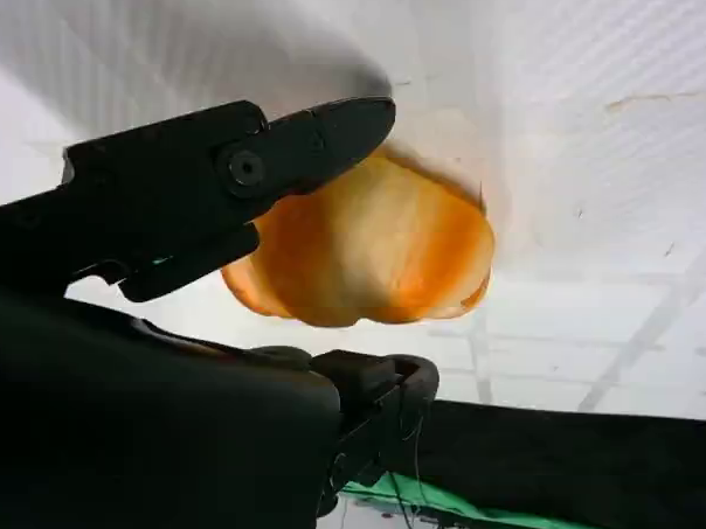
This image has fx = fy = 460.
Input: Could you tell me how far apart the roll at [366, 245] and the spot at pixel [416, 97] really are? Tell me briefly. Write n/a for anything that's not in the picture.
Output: I'd say 44 millimetres.
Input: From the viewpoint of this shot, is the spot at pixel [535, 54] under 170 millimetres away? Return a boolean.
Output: true
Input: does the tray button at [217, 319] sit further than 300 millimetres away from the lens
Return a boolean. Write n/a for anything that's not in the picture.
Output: n/a
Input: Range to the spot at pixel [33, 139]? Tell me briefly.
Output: 168 millimetres.
